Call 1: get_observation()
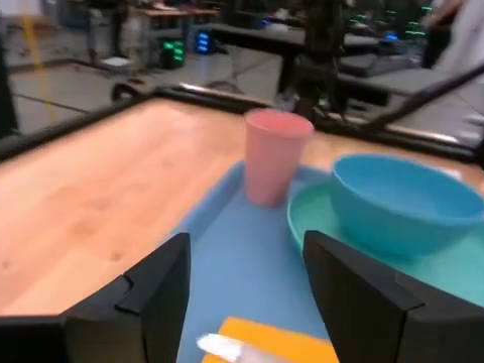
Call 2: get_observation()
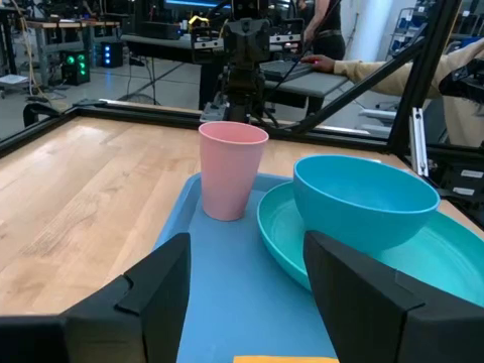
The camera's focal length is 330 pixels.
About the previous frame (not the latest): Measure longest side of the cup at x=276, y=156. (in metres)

0.128

